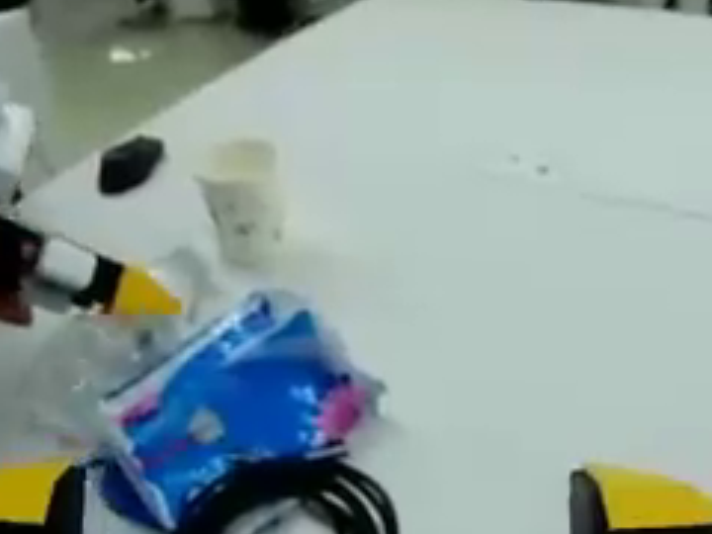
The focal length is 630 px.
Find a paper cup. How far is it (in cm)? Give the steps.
Pixel: (238, 176)
Edge pixels: (235, 140), (248, 264)
Apparent span = √((248 - 235)² + (264 - 140)²) = 125 px
True span ≈ 10.1 cm
Depth = focal length · true span / apparent span = 630 · 10.1 / 125 = 50.9 cm
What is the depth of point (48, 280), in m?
0.33
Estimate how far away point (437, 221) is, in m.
0.51
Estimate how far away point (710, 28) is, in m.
0.83
